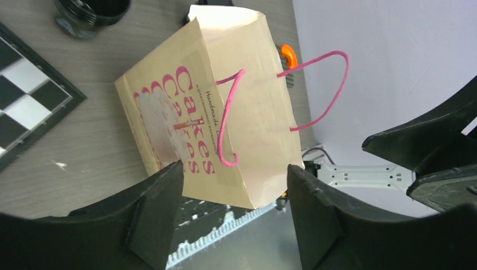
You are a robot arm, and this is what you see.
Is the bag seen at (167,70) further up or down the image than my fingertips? up
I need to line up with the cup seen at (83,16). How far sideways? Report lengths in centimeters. 19.8 centimeters left
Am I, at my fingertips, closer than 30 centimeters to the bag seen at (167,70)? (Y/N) Y
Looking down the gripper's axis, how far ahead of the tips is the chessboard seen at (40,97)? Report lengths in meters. 0.177 meters
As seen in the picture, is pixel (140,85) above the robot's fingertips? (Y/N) Y
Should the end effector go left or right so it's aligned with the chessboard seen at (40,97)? left
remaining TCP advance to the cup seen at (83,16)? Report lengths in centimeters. 23.7 centimeters
